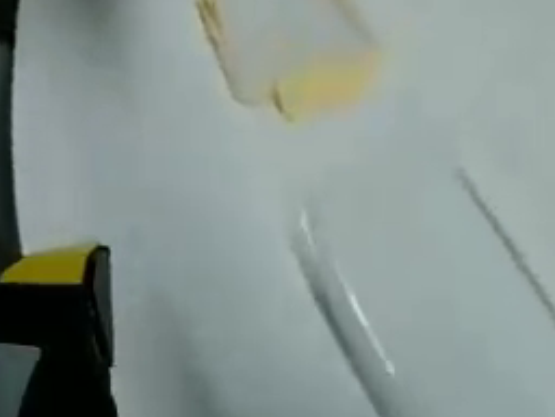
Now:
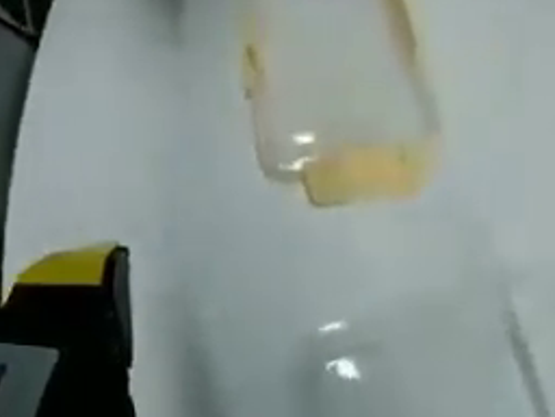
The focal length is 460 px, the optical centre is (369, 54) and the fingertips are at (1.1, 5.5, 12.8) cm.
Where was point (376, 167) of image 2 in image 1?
[328, 78]
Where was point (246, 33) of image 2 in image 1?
out of view
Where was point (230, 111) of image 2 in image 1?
[196, 57]
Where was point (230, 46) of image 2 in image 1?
[185, 7]
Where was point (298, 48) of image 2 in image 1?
[243, 1]
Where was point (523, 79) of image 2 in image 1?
[441, 2]
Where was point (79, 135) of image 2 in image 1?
[68, 105]
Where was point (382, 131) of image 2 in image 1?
[328, 52]
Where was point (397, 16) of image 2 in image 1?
out of view
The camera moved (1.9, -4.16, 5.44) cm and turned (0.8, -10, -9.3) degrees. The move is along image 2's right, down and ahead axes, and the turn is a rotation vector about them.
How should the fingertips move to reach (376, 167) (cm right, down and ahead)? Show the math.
Match in image 1: (328, 78)
Lens distortion: small
Corrected for the turn = (328, 78) rotated by (-0.8, 10, 9.3) degrees = (404, 84)
Parallax in y = 84 - 167 = -83 px
Pixels from centre = 84 - 54 = 30 px
Depth = (focal length * move down - pixels from centre * move ahead) / parallax = (460 * (-4.16) - 30 * 5.44) / (-83) = (-1913.6 - 163.2) / (-83) = -2076.8 / (-83) = 25.0 cm
Right of the camera = (x - centre x) * depth / focal length = (376 - 369) * 25.0 / 460 = 0.4 cm
Down from the camera = (y - centre y) * depth / focal length = (167 - 54) * 25.0 / 460 = 6.1 cm
From the fingertips = (right, down, depth) - fingertips = (0.4, 6.1, 25.0) - (1.1, 5.5, 12.8) = (-0.7, 0.6, 12.2) cm
Between the fingers? no
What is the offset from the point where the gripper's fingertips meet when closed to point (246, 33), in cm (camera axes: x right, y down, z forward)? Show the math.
Match in image 1: out of view, so can't triangulate
Estimated depth: about 30.3 cm
Right of the camera: about -8.4 cm
Down from the camera: about -1.4 cm
From the fingertips = (right, down, depth) - fingertips = (-8.4, -1.4, 30.3) - (1.1, 5.5, 12.8) = (-9.5, -6.9, 17.5) cm
Between the fingers? no
